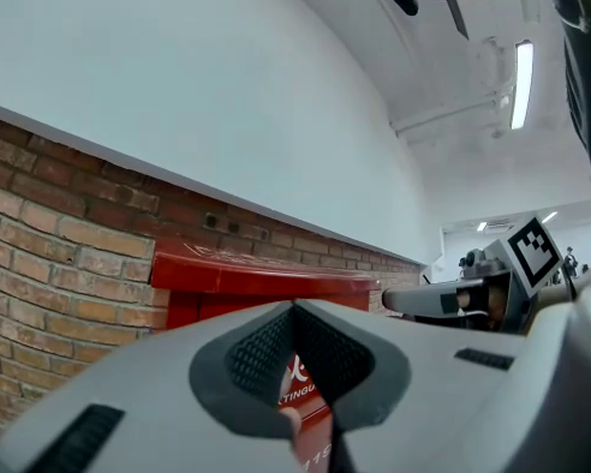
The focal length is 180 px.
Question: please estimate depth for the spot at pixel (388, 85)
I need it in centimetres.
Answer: 141cm

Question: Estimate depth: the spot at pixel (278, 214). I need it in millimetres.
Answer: 545mm

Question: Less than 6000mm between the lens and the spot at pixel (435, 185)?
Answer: yes

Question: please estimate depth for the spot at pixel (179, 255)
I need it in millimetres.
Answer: 120mm

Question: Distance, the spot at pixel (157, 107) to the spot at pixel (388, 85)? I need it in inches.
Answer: 86in

